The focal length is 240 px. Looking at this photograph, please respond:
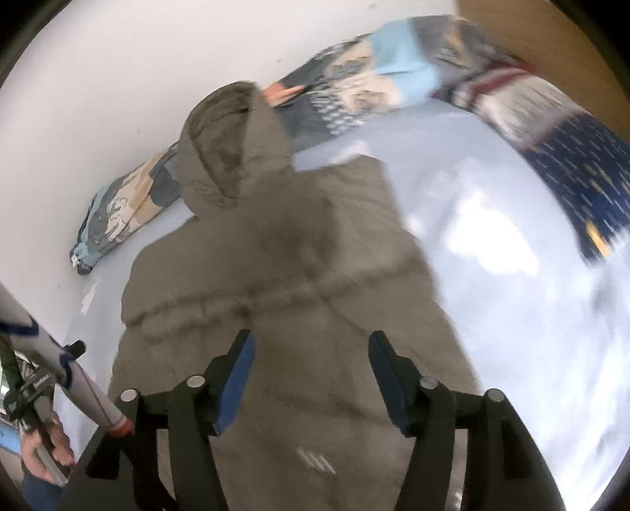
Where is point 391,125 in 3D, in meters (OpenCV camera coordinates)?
(0.181, -0.327, 0.454)

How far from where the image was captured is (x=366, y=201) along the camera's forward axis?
0.266 meters

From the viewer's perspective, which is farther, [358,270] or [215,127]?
[215,127]

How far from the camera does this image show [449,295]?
0.221 metres

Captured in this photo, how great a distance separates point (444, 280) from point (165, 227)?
0.652 meters

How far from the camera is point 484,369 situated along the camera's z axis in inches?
6.51

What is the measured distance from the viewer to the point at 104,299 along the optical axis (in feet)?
1.699

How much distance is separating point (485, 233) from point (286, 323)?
25.6 centimetres

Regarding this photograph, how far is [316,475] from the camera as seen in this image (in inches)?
5.49

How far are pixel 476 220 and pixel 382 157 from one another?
0.223 metres

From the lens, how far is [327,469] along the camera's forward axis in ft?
0.461

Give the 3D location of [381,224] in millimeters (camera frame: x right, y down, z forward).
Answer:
(74, -48, 244)

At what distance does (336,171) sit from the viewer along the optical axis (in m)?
0.322

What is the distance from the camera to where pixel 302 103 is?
0.474 metres

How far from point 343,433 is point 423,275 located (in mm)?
159

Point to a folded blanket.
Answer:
(567,142)

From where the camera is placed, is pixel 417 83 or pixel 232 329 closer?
pixel 232 329

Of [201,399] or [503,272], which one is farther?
[503,272]
